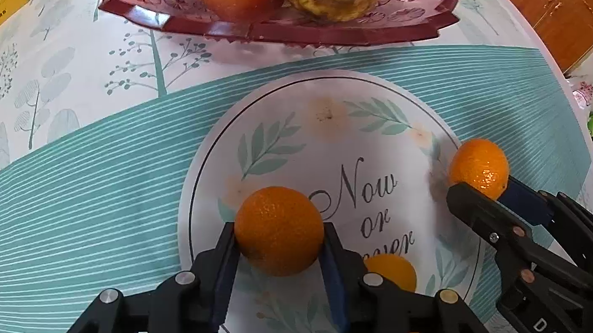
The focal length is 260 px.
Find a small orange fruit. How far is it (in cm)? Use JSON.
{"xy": [277, 224], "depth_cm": 9.6}
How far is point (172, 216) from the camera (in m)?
0.131
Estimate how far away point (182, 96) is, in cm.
15.6
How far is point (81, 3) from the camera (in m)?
0.197
